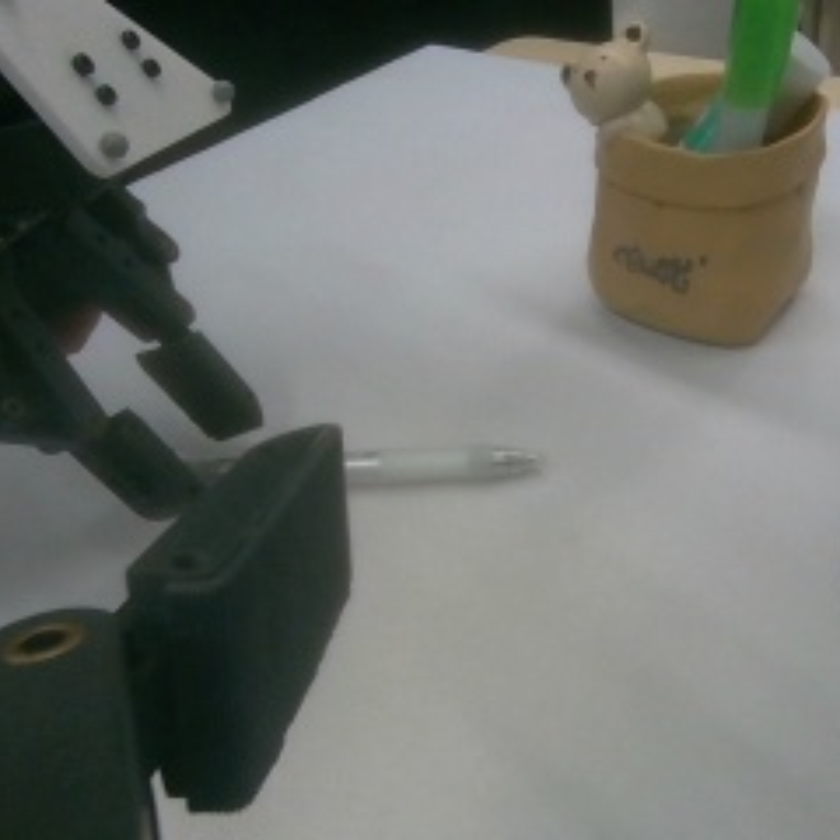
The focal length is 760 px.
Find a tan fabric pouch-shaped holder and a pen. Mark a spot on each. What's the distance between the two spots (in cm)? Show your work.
Tan fabric pouch-shaped holder: pixel (698, 239), depth ≈ 25.5 cm
Pen: pixel (379, 467), depth ≈ 25.4 cm
Offset across the image ≈ 13.1 cm
Depth offset = 25.5 - 25.4 = 0.1 cm
Distance = sqrt(offset across the image^2 + depth offset^2) = sqrt(13.1^2 + 0.1^2) = 13.1 cm
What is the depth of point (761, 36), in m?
0.211
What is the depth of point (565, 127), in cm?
45.7
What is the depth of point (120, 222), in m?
0.240
